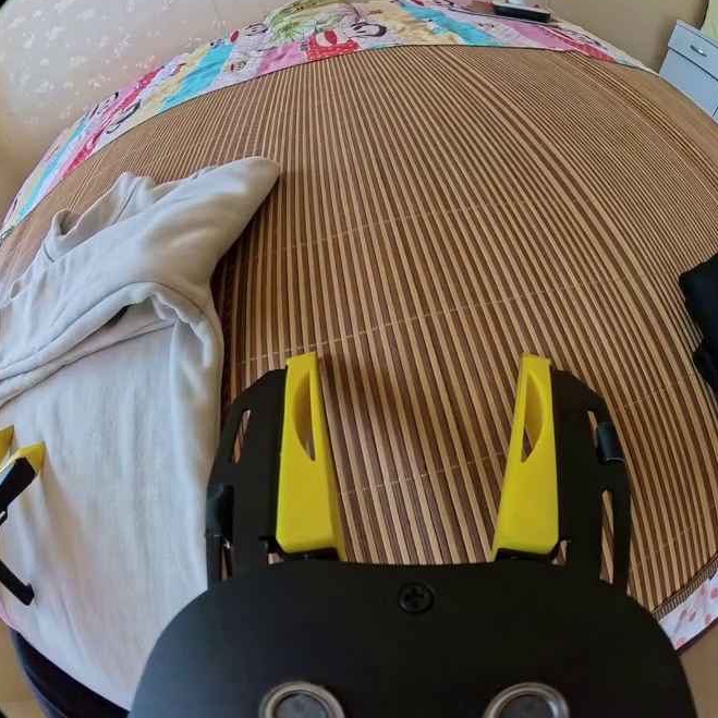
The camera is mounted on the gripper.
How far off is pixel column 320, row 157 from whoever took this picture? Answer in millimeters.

282 mm

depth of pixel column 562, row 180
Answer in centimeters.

22.4 cm

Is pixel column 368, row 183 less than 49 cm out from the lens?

yes

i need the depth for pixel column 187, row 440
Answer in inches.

7.3 in

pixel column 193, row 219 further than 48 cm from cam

no

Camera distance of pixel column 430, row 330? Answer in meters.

0.188 m

